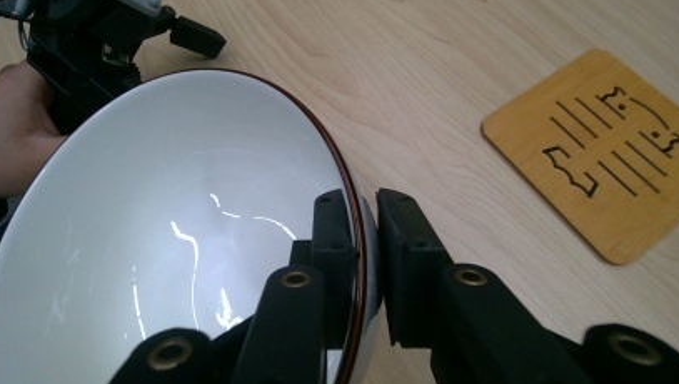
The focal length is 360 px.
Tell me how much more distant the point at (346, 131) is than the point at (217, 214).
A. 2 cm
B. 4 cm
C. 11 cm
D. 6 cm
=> C
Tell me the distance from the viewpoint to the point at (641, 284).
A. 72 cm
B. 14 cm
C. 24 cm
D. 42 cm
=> C
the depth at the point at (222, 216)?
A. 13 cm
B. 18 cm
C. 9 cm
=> B
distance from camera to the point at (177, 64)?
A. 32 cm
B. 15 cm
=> A
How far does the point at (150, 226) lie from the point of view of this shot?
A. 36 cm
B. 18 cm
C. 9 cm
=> B
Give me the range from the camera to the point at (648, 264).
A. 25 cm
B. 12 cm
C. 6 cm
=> A
